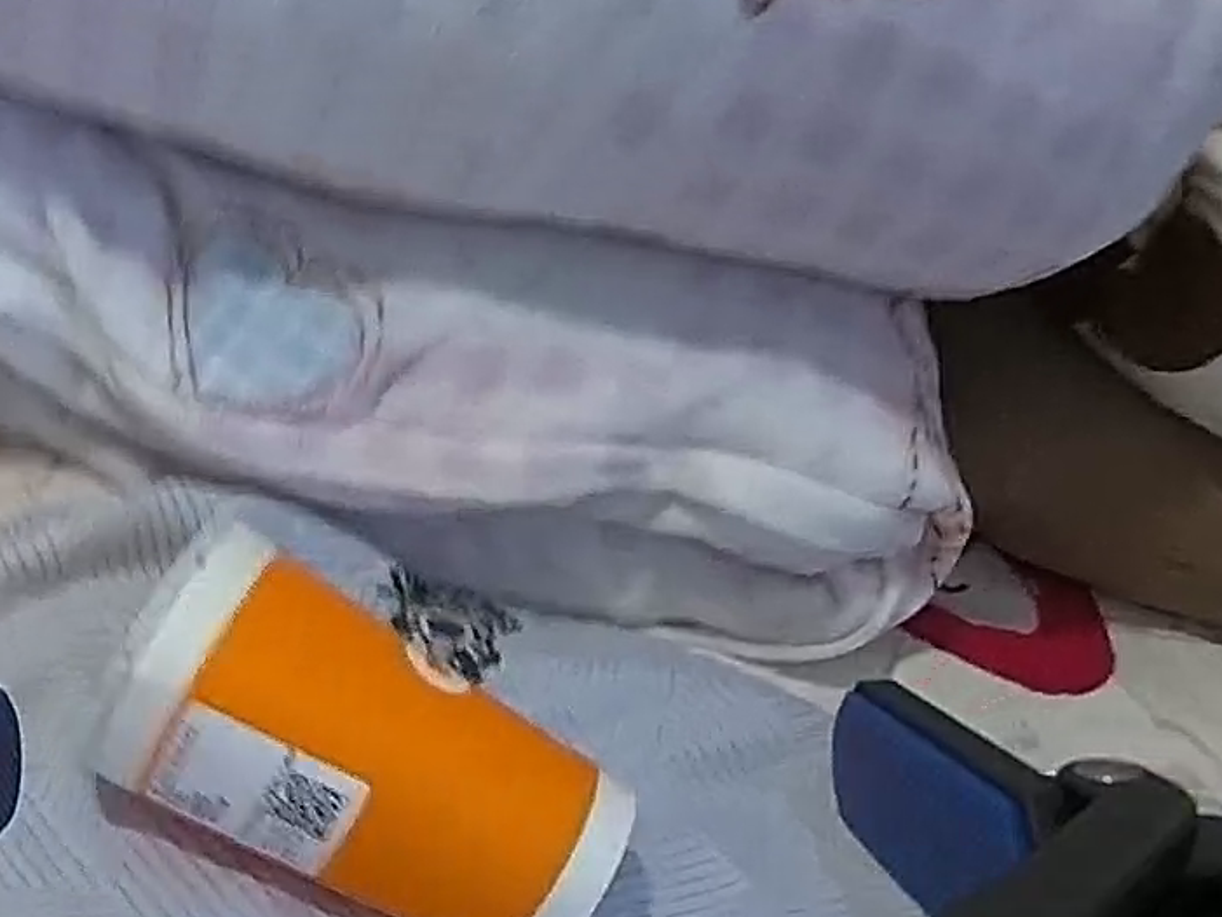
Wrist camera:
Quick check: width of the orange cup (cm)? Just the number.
6.7

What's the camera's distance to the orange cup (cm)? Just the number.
31.1

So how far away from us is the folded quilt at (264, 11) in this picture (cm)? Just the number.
34.4

